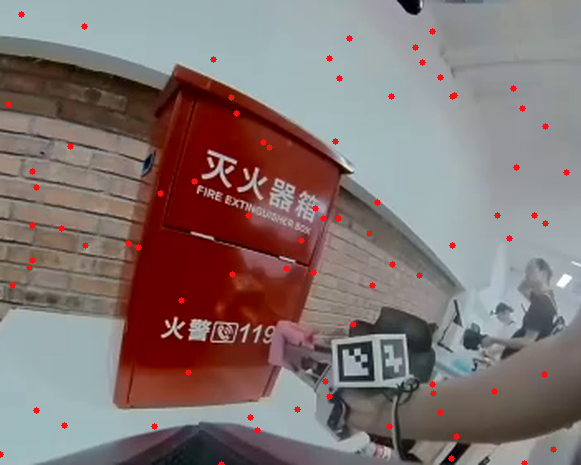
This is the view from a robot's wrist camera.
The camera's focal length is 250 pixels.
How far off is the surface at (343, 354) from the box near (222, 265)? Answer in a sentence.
The distance from the box near (222, 265) to the surface at (343, 354) is 215 mm.
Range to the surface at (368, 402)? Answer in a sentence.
The surface at (368, 402) is at a depth of 300 mm.
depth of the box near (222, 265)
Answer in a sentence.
The camera sees the box near (222, 265) at a depth of 370 mm.
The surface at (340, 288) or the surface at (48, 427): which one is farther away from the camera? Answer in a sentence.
Between the surface at (340, 288) and the surface at (48, 427), the object deeper in the scene is the surface at (340, 288).
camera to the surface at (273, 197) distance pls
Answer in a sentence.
Measured from the camera, the surface at (273, 197) is 419 mm away.
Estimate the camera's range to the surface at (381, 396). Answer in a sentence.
In camera coordinates, the surface at (381, 396) has a depth of 294 mm.
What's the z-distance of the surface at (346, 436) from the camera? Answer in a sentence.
The depth of the surface at (346, 436) is 314 mm.
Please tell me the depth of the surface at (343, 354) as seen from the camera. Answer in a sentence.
The surface at (343, 354) is at a depth of 321 mm.
